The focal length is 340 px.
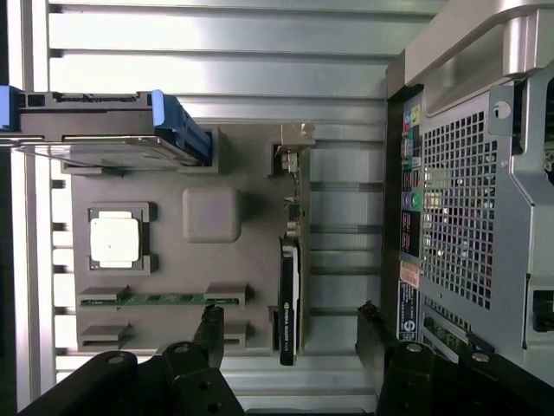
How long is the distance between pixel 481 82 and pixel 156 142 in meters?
0.18

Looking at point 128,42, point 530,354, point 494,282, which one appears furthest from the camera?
point 128,42

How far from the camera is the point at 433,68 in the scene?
23.1 centimetres

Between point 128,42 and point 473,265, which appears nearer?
point 473,265

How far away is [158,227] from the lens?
12.27 inches

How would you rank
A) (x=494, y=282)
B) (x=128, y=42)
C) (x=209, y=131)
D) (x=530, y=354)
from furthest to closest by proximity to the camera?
(x=128, y=42)
(x=209, y=131)
(x=494, y=282)
(x=530, y=354)

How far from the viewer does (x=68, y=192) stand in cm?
31.6

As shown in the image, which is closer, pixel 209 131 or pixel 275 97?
pixel 209 131

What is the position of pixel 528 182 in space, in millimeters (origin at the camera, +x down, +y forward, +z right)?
(-14, 164, 123)

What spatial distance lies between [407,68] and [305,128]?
0.413 ft

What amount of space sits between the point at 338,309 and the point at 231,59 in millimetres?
256

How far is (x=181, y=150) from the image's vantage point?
20.0cm

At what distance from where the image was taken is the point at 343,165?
0.32m

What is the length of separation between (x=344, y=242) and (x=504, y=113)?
0.18 meters

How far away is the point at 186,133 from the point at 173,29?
17.2cm

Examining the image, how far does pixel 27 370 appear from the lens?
322 mm

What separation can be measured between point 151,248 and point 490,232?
266 millimetres

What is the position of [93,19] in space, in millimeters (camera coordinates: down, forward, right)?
(-178, 312, -169)

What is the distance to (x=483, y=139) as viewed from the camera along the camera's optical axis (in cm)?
19.1

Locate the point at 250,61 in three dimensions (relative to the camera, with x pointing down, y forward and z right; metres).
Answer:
(-0.139, 0.314, -0.024)

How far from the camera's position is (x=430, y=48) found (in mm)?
223

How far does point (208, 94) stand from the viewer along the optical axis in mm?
315

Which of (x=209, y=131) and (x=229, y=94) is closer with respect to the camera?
(x=209, y=131)
